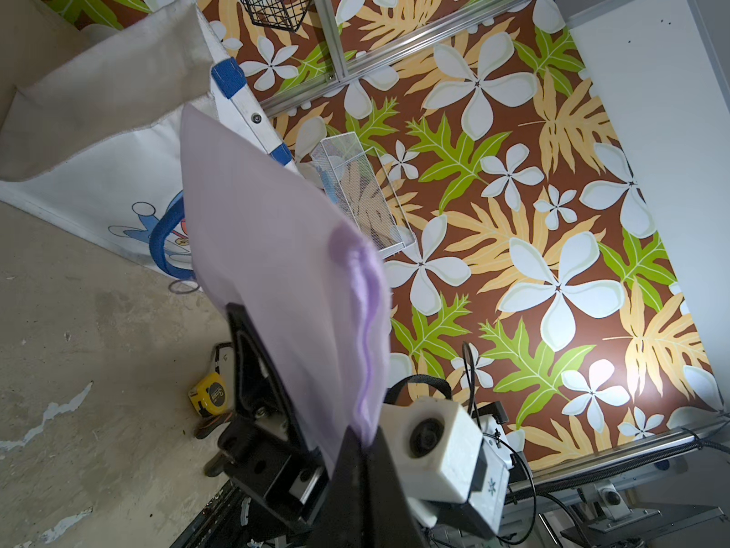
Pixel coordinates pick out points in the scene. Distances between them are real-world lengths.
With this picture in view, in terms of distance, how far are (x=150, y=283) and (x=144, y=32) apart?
29.7 centimetres

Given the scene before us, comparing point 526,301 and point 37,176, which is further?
point 526,301

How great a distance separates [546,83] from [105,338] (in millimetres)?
977

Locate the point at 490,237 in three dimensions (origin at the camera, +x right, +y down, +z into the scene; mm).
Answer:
(301, -83, 739)

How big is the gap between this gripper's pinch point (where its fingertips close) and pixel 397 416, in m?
0.07

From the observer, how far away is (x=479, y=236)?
2.435ft

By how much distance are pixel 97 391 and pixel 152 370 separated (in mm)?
75

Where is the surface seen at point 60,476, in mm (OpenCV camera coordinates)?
(-279, 174, 280)

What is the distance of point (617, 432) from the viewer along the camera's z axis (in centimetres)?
68.6

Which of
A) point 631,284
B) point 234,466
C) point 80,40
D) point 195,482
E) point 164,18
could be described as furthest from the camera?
point 631,284

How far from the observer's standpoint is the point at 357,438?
0.279ft

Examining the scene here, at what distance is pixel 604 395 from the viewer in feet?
2.27

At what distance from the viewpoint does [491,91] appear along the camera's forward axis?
2.484ft

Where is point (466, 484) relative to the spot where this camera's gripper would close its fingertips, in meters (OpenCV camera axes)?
(0.040, 0.027, 0.025)

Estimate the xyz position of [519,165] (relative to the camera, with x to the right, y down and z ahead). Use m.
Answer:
(0.373, -0.244, 0.738)

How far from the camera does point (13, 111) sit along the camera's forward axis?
13.20 inches

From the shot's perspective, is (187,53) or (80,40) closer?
(187,53)

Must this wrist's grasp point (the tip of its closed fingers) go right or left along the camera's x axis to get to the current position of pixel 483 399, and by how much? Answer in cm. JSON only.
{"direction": "right", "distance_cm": 28.0}

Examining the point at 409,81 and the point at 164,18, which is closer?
the point at 164,18

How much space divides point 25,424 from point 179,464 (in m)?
0.18

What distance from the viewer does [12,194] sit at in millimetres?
304

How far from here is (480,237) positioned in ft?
2.44

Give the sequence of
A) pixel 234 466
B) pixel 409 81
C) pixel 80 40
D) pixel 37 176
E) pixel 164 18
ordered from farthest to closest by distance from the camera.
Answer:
pixel 409 81, pixel 80 40, pixel 164 18, pixel 37 176, pixel 234 466

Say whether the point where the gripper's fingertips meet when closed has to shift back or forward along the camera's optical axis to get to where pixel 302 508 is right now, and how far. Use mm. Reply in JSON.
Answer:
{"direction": "forward", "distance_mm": 61}

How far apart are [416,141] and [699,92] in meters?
0.63

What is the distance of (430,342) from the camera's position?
749 mm

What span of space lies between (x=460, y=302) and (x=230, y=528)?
58.7cm
